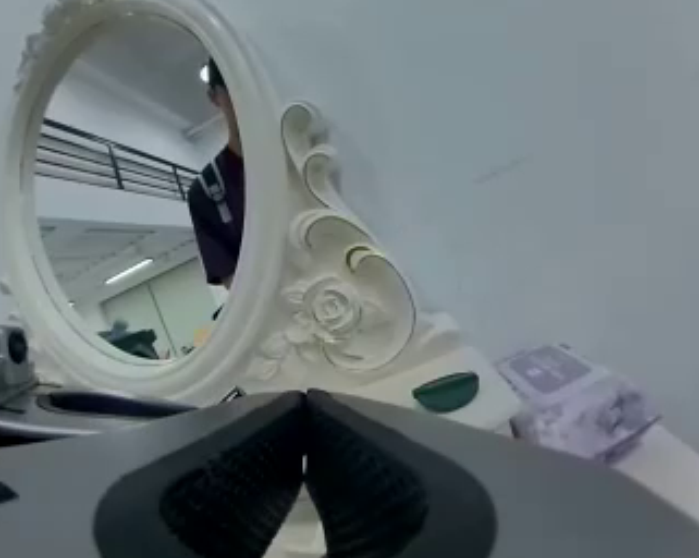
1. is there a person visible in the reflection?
Yes, there is.
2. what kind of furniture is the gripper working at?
It looks like a white dressing table with ornate carved trim, up against a plain wall.
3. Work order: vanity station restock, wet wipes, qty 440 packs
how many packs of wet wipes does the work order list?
The work order lists 440 packs of wet wipes.
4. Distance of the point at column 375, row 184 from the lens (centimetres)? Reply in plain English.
The photo places the point at column 375, row 184 at a depth of 38.4 cm.
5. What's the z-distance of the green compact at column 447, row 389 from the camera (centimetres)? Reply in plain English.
Seen from the camera, the green compact at column 447, row 389 lies at a depth of 28.1 cm.
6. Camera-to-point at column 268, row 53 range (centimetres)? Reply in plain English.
The distance from the camera to the point at column 268, row 53 is 35.9 cm.
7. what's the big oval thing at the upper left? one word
Mirror
